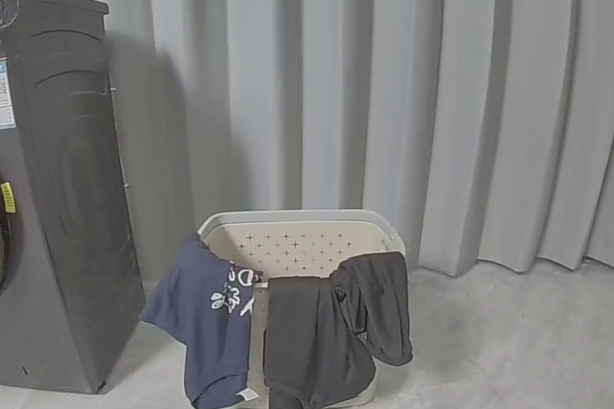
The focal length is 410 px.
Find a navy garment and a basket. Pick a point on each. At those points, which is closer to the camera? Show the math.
Navy garment: pixel (201, 304), depth ≈ 66.8 cm
Basket: pixel (270, 241), depth ≈ 92.3 cm
Compare the depths: 66.8 < 92.3
Closer: navy garment
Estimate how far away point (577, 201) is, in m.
1.20
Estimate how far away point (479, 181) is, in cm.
118.9
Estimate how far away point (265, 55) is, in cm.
102.4
